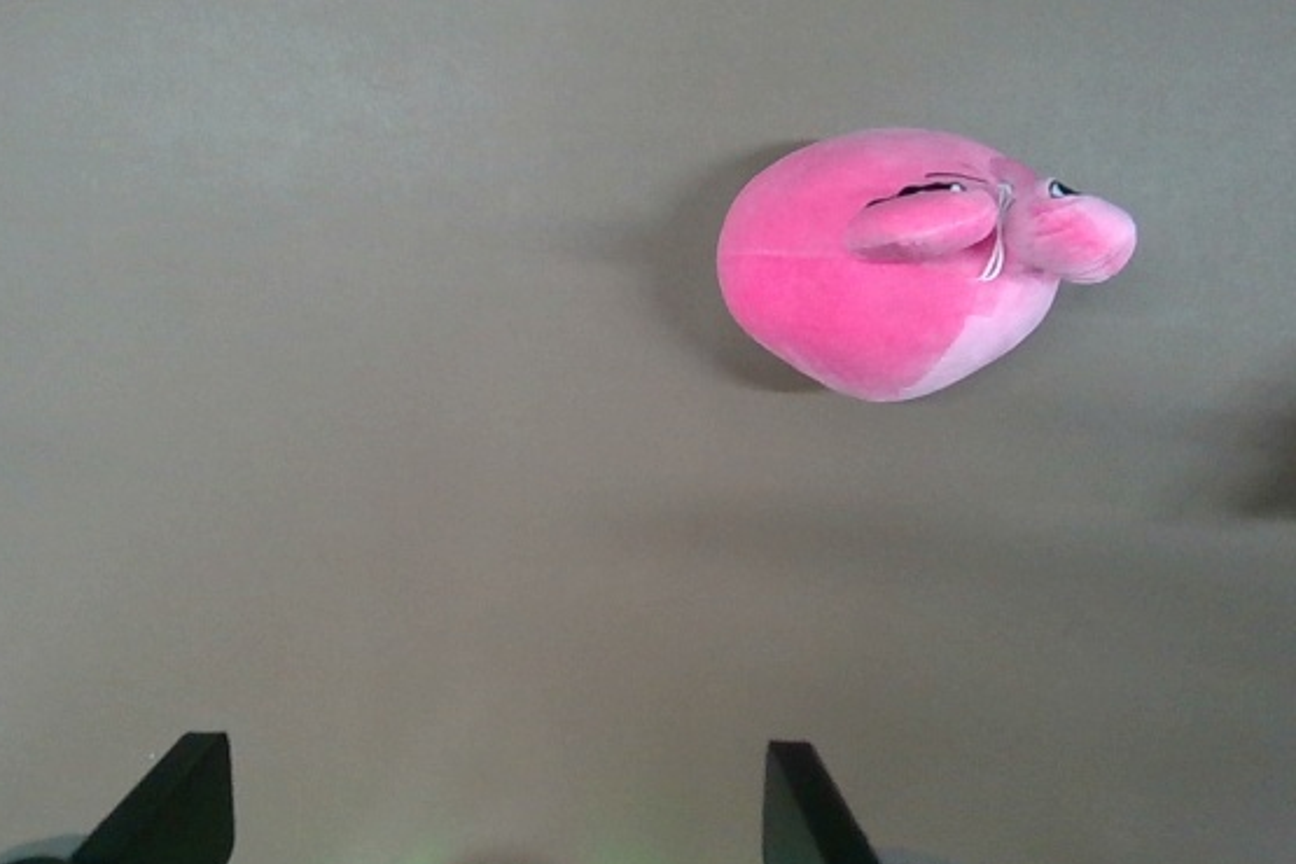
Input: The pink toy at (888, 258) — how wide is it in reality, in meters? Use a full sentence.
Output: The breadth of the pink toy at (888, 258) is about 0.172 m.
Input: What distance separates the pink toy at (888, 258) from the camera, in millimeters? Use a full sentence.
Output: The camera sees the pink toy at (888, 258) at a depth of 428 mm.
